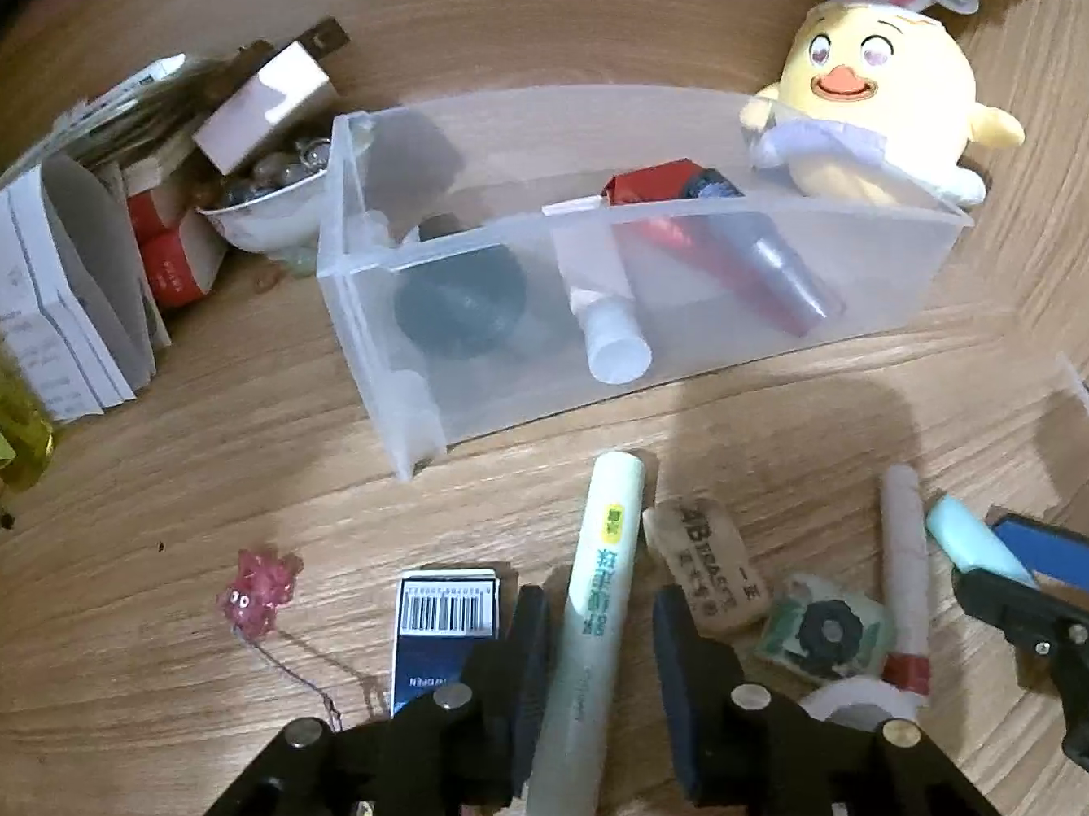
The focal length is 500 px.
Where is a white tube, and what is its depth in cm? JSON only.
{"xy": [574, 730], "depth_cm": 10.0}
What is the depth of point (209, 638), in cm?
11.2
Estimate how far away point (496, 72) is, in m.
0.242
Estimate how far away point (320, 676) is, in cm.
11.2
